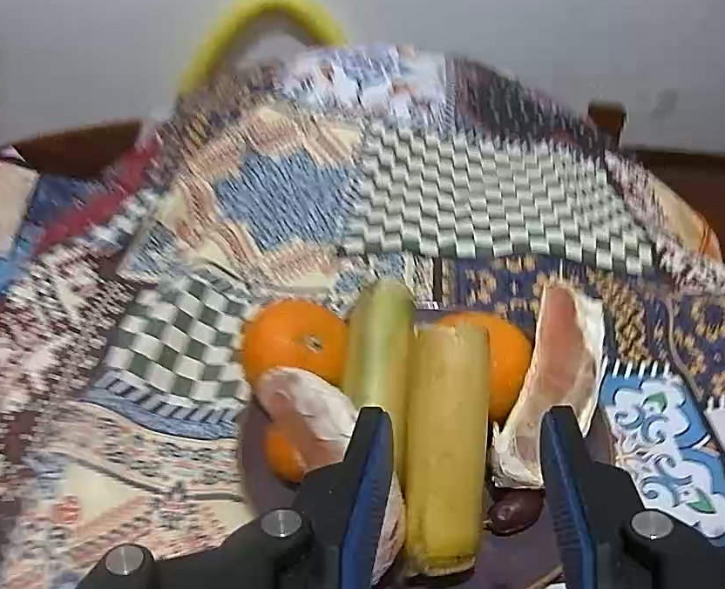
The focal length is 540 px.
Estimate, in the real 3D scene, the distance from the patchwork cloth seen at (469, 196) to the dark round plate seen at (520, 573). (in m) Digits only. 0.344
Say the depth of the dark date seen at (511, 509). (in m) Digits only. 0.229
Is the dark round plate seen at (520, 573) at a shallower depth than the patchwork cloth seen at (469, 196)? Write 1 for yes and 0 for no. 1
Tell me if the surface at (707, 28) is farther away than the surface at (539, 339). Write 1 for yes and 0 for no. 1
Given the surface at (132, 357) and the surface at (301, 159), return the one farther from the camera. surface at (301, 159)
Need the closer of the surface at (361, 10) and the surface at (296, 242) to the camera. surface at (296, 242)
